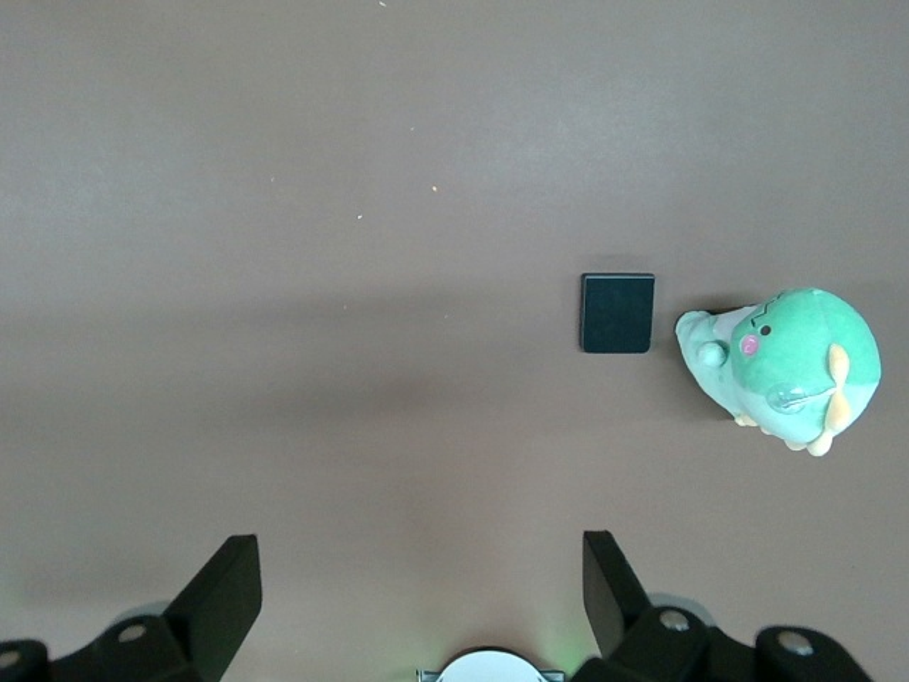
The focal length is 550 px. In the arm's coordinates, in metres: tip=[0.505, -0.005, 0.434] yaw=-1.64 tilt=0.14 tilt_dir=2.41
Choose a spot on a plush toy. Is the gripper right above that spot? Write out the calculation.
Plush toy: at (790, 363)
Spot straight below the gripper: (478, 308)
Error right in the image: about 0.244 m
Error up in the image: about -0.014 m
Image right, in the arm's axes = (cos(yaw), sin(yaw)) = (cos(-1.64), sin(-1.64)) = (-0.069, -0.998)
Image up, in the arm's axes = (-sin(yaw), cos(yaw)) = (0.998, -0.069)
Move = error right * image right + error up * image up = 0.244 * (-0.069, -0.998) + (-0.014) * (0.998, -0.069) = (-0.031, -0.243) m
New position = tip + move = (0.505, -0.005) + (-0.031, -0.243) = (0.474, -0.248) m
Length of the move = sqrt((-0.031)^2 + (-0.243)^2) = 0.245 m
Lined up (within 0.02 m)? 0.245 >= 0.02, so no
